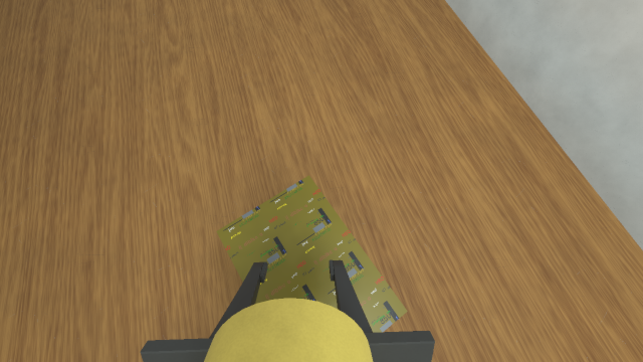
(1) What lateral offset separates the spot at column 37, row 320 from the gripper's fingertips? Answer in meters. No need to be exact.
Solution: 0.28m left, roughly.
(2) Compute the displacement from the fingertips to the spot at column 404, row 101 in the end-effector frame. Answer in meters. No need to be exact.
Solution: Roughly 0.15m right, 0.10m up and 0.26m forward.
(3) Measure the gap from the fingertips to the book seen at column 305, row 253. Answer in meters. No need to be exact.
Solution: The gap is 0.10m.
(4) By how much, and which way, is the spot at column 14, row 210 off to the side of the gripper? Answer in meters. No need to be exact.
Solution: I'd say 0.35m left.
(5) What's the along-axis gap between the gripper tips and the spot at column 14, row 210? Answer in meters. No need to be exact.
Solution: Approximately 0.16m.
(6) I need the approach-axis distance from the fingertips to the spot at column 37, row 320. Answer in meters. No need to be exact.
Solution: Something like 0.08m.
